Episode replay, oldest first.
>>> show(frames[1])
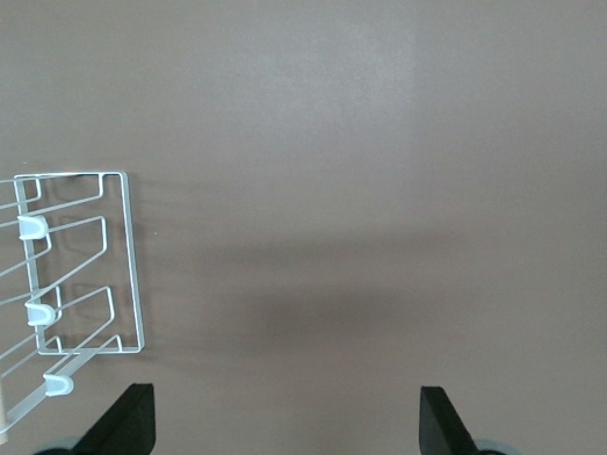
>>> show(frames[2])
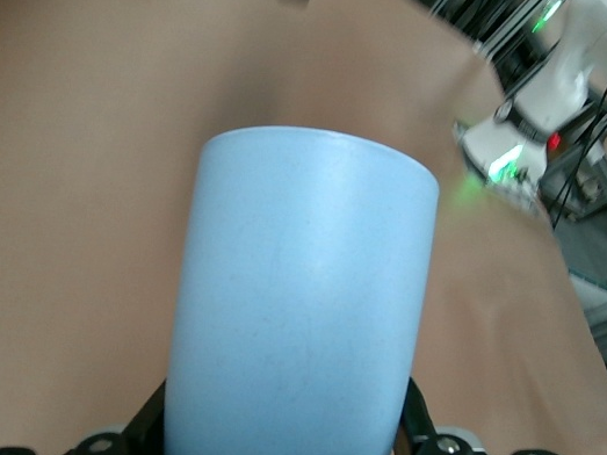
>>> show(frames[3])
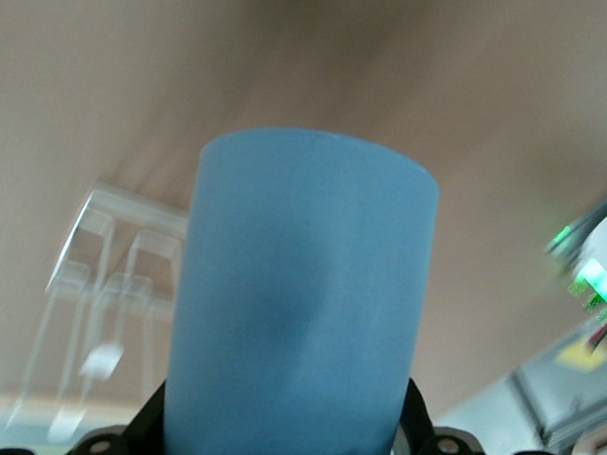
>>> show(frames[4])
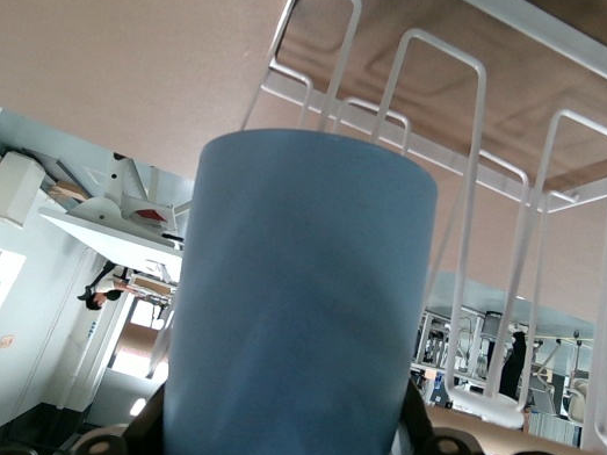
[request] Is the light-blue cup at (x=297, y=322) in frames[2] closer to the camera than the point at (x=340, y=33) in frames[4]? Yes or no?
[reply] Yes
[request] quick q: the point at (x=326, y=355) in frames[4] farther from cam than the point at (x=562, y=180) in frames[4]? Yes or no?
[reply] No
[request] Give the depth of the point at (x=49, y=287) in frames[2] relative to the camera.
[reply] 41.2 cm
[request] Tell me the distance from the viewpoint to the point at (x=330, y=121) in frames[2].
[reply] 79.1 cm
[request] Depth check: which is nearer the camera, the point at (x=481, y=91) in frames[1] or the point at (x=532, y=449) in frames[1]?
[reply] The point at (x=481, y=91) in frames[1]
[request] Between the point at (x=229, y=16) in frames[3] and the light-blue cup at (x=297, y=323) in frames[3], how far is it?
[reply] 29.0 cm
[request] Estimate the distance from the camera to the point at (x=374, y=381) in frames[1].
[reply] 57.2 cm
